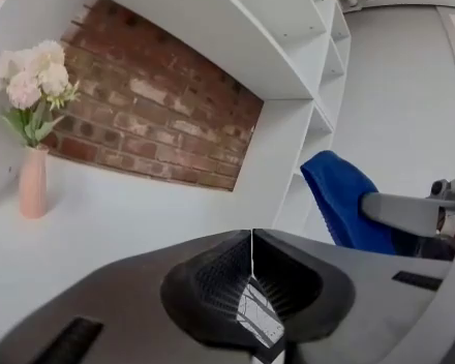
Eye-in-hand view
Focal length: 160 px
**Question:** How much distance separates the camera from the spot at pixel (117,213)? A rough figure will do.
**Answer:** roughly 36cm

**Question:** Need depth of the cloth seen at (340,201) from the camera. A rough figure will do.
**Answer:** roughly 12cm

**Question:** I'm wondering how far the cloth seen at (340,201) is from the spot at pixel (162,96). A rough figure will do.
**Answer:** roughly 54cm

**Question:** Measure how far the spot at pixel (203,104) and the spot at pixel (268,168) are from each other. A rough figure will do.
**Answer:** roughly 33cm

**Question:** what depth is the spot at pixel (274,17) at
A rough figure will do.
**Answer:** roughly 38cm

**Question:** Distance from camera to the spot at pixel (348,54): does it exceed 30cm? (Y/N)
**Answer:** Y

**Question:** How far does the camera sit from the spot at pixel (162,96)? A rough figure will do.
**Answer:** roughly 44cm

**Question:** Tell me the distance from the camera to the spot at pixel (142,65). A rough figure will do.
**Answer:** roughly 37cm

